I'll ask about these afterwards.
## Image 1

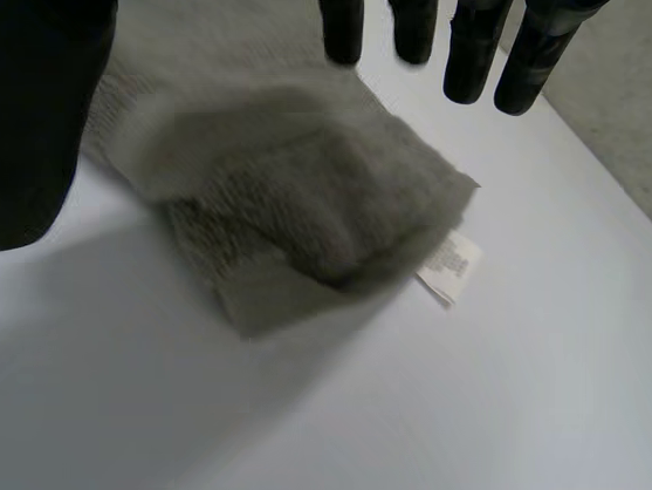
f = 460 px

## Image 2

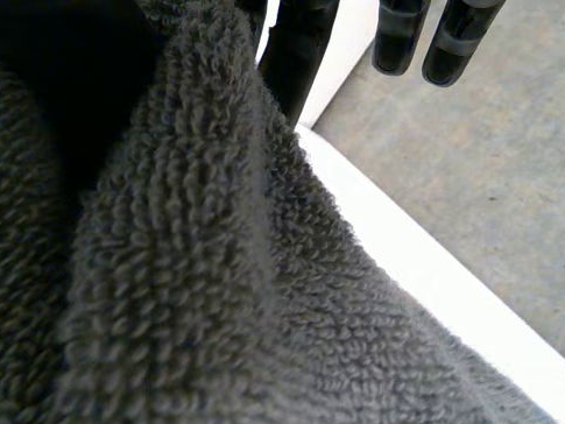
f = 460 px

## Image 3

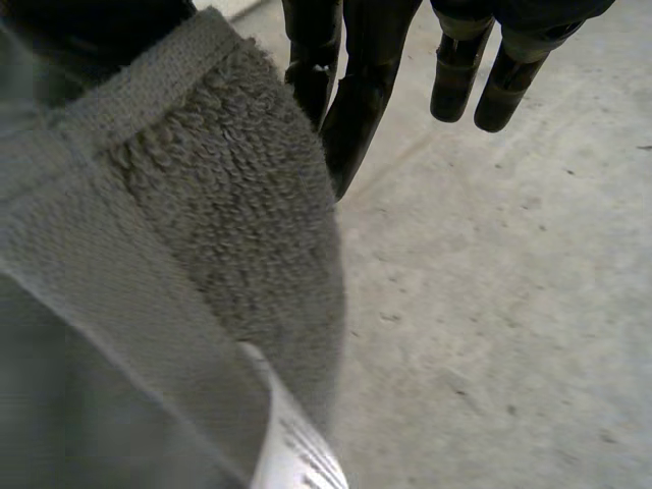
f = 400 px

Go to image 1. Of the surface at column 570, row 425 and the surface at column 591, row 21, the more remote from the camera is the surface at column 591, row 21.
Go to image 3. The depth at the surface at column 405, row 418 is 51.1 cm.
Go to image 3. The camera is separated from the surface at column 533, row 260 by 58.4 cm.
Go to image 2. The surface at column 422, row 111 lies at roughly 78.8 cm from the camera.
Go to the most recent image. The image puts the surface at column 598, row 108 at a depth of 69.4 cm.
